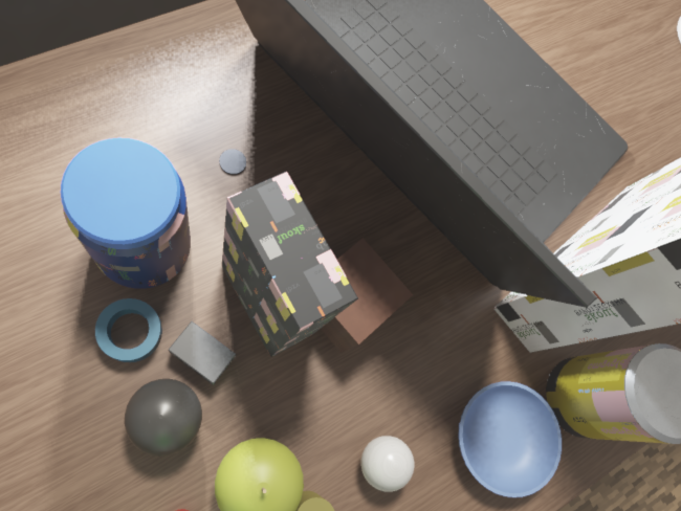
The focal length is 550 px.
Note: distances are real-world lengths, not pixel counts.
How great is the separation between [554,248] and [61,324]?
46.0cm

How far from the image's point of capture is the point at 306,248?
33.1 centimetres

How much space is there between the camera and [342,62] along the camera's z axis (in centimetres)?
33.3

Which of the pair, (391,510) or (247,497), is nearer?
(247,497)

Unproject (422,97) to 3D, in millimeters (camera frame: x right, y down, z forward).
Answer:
(82, -157, 558)

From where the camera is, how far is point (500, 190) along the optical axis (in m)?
0.549

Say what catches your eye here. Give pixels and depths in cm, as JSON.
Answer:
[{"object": "can", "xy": [631, 395], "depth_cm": 41.2}, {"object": "block", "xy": [201, 353], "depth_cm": 43.0}]

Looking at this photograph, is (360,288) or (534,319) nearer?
(360,288)

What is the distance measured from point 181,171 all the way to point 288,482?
0.281 metres

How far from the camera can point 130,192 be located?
1.160 ft

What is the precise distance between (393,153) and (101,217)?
0.215m

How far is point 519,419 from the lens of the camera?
0.497 metres

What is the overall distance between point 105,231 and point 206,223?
14.7 cm

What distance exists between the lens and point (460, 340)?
20.07 inches

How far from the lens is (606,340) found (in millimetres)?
544

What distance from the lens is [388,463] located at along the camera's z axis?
423mm

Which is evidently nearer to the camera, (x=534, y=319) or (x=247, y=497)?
(x=247, y=497)

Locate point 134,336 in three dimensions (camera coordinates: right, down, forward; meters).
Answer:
(-0.169, 0.067, 0.446)
